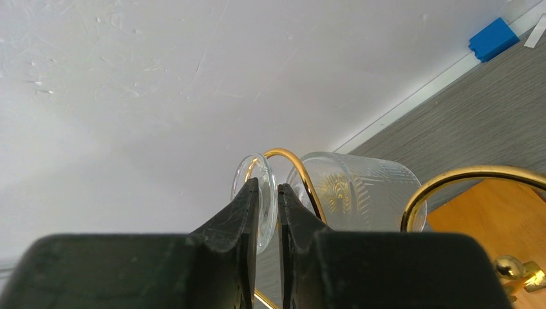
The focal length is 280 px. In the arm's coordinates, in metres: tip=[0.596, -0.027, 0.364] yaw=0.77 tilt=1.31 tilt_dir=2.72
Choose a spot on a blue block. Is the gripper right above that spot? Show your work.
Blue block: at (495, 38)
Going straight down, the gripper lands at: (484, 206)
Error right in the image: about 0.041 m
Error up in the image: about 0.207 m
Image right, in the arm's axes = (cos(yaw), sin(yaw)) = (cos(0.77), sin(0.77)) = (0.718, 0.696)
Image up, in the arm's axes = (-sin(yaw), cos(yaw)) = (-0.696, 0.718)
Move = error right * image right + error up * image up = 0.041 * (0.718, 0.696) + 0.207 * (-0.696, 0.718) = (-0.115, 0.177) m
Goal = tip + move = (0.596, -0.027) + (-0.115, 0.177) = (0.481, 0.150) m
Distance to move = sqrt((-0.115)^2 + 0.177^2) = 0.211 m
Lined up (within 0.02 m)? 0.211 >= 0.02, so no
